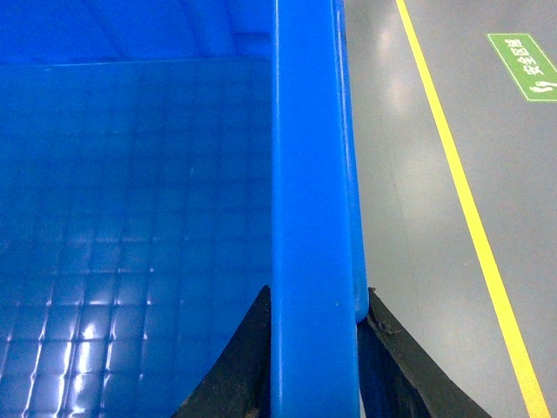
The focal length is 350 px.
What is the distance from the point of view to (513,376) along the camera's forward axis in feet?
3.899

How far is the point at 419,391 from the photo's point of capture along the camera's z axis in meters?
0.062

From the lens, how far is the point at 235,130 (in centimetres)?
25.9

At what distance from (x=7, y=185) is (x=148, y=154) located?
0.104 m

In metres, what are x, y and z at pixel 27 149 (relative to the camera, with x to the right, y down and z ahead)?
(-0.194, -0.050, 0.261)

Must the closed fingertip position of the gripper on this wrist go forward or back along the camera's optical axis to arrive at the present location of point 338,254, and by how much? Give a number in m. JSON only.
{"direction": "back", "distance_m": 0.031}

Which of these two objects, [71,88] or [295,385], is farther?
[71,88]

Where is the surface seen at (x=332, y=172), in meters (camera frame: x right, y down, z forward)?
(0.010, -0.009, 0.074)

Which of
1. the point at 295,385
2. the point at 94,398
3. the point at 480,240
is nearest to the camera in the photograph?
the point at 295,385

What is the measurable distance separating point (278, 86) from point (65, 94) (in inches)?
10.43

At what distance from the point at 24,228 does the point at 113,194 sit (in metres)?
0.065

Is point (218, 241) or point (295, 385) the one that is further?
point (218, 241)

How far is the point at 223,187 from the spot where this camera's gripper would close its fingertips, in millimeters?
159

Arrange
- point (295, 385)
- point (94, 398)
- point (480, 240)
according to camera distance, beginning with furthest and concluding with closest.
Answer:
1. point (480, 240)
2. point (94, 398)
3. point (295, 385)

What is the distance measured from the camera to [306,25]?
84mm

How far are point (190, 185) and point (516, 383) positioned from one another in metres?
1.398

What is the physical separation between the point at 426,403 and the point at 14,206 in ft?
0.952

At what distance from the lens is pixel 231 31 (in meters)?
0.242

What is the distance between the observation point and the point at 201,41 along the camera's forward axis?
9.97 inches

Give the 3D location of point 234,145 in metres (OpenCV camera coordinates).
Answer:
(-0.037, -0.051, 0.255)

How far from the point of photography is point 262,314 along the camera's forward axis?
0.240 ft

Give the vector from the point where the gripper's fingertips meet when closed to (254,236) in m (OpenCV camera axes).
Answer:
(-0.029, -0.009, 0.131)

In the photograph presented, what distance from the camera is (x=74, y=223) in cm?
24.3

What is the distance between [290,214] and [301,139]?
17mm

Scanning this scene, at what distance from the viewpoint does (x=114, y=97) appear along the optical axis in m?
0.270

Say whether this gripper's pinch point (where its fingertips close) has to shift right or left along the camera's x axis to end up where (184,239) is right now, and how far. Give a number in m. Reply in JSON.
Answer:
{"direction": "left", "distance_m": 0.076}

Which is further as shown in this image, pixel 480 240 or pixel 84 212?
pixel 480 240
